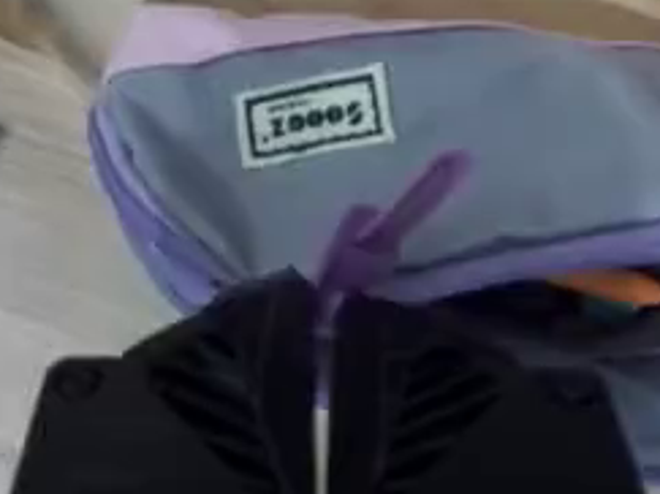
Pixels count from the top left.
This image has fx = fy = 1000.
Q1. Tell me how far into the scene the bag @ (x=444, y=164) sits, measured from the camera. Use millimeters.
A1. 238 mm

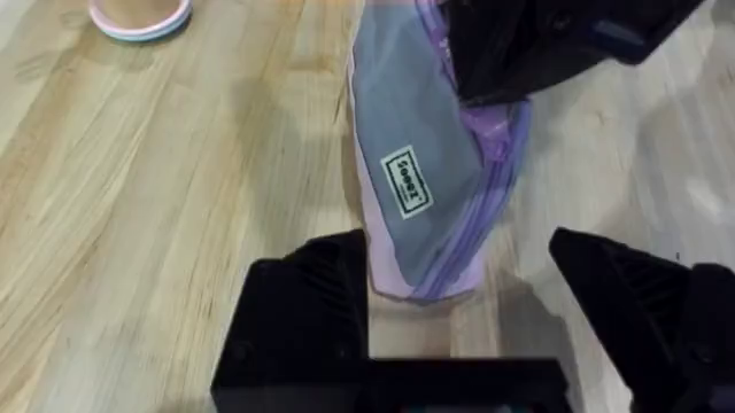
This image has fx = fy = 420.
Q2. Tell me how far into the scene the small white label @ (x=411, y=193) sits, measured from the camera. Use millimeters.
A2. 237 mm

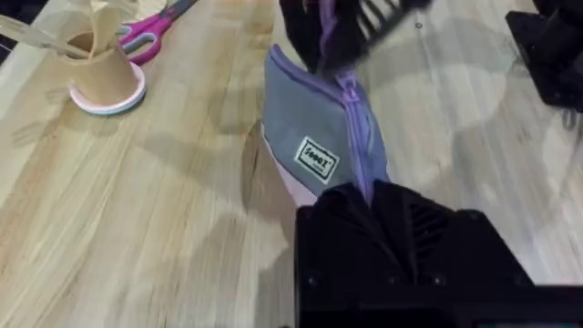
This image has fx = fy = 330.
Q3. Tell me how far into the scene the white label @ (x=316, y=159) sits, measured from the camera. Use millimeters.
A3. 209 mm

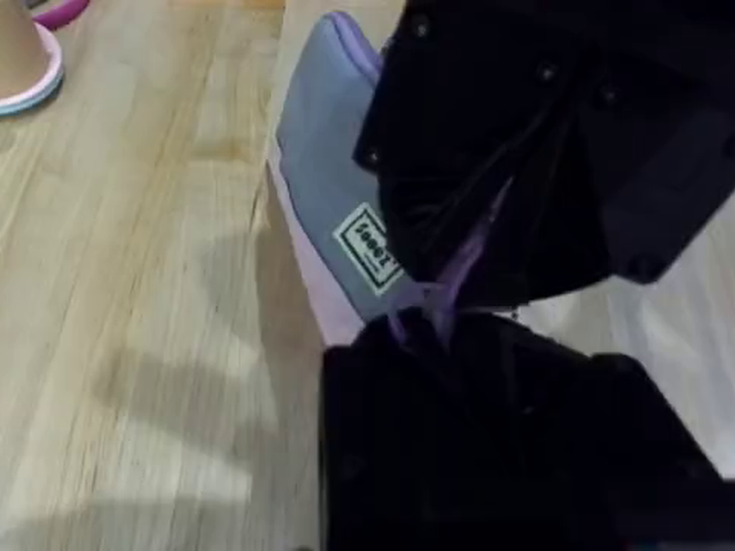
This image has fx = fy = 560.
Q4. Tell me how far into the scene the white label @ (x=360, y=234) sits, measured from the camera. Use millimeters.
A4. 203 mm

